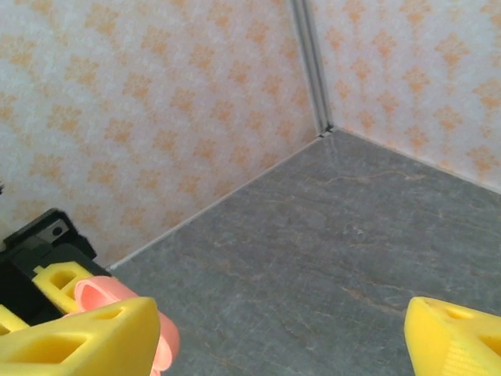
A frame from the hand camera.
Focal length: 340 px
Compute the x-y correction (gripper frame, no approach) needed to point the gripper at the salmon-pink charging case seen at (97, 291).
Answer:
Move the gripper 89 millimeters to the left and 44 millimeters down.
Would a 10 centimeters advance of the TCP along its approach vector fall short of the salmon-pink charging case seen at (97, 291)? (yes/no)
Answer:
no
